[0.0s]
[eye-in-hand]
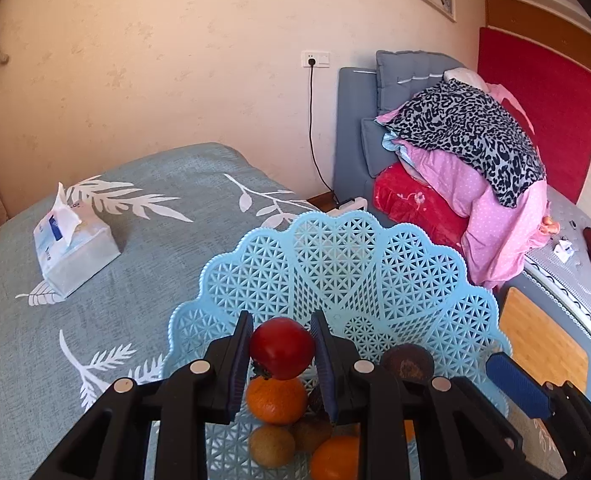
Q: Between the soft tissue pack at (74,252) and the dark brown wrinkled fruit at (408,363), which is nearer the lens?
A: dark brown wrinkled fruit
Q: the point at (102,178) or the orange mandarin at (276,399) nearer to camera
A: orange mandarin at (276,399)
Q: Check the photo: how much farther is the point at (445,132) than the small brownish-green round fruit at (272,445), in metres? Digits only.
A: 0.907
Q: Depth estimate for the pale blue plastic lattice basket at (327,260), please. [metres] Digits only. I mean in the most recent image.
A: 0.205
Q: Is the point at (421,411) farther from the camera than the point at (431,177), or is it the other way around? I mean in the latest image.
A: point at (431,177)
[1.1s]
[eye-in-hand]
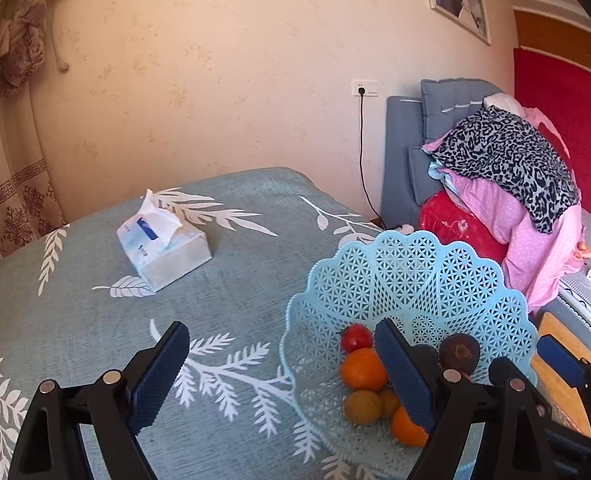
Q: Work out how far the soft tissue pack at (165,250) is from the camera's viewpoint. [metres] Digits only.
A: 0.267
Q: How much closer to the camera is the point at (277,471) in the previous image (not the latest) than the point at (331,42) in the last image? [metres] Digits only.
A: 0.876
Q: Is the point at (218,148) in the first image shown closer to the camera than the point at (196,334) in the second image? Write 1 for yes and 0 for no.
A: 0
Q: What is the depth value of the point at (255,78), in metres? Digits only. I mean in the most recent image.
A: 0.935
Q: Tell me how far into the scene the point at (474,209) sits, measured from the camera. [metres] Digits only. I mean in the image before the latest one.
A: 0.890
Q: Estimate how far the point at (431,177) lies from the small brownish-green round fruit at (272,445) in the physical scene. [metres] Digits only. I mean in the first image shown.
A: 1.245
